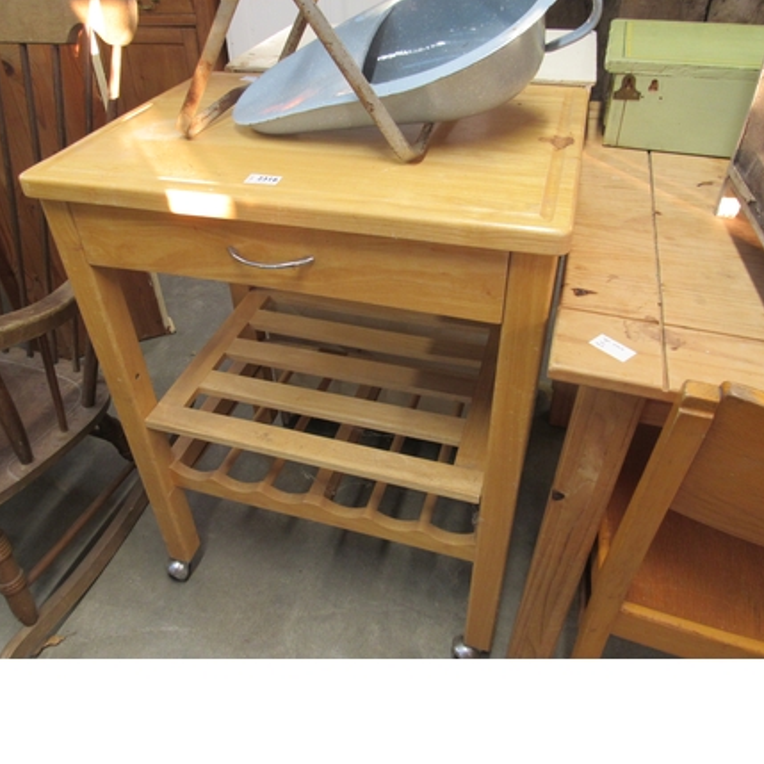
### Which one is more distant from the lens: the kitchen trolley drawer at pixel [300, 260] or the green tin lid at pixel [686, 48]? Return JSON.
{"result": "green tin lid"}

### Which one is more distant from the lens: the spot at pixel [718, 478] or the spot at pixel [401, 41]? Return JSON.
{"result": "spot at pixel [401, 41]"}

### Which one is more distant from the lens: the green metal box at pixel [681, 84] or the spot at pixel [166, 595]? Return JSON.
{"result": "spot at pixel [166, 595]"}

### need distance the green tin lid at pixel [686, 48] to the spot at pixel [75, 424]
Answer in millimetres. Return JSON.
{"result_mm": 1074}

